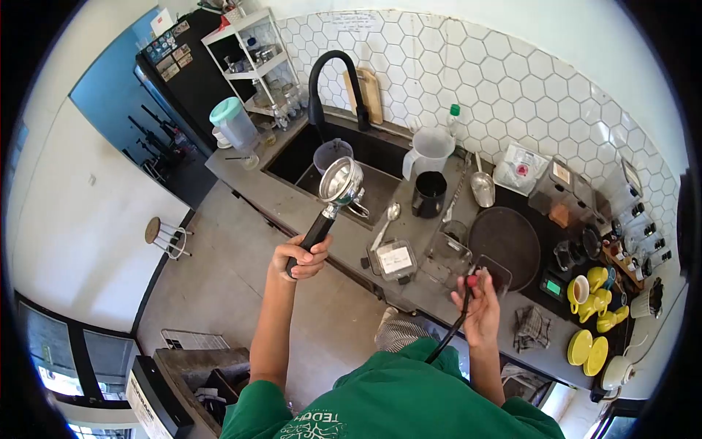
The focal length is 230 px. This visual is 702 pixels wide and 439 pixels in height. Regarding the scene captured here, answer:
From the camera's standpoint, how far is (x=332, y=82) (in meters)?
0.844

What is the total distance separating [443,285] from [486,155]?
1.669ft

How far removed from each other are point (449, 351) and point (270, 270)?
1.562 feet

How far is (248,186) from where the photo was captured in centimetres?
96.1

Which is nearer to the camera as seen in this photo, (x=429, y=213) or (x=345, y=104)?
(x=429, y=213)

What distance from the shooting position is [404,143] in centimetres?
84.3

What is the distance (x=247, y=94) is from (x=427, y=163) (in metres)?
1.053

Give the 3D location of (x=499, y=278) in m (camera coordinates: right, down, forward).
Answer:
(0.365, 0.132, 0.451)

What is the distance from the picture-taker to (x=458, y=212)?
66.7 centimetres

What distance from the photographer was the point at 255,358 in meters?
0.324

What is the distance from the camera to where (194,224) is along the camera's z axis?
194.2cm

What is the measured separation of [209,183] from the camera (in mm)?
2379

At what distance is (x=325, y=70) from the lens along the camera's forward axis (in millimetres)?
790

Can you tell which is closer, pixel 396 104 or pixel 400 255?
pixel 400 255

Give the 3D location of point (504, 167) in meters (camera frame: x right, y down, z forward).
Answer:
(0.508, -0.190, 0.600)

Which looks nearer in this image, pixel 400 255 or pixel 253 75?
pixel 400 255

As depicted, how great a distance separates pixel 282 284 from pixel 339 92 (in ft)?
2.828

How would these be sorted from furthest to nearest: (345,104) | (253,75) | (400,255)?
1. (345,104)
2. (253,75)
3. (400,255)

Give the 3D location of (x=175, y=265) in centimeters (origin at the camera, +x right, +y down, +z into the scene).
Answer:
(-182.6, 42.2, 178.6)

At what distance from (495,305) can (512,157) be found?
1.644 feet

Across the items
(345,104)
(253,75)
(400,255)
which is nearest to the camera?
(400,255)

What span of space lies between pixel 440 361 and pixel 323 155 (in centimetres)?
84.7

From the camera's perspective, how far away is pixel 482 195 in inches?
25.83
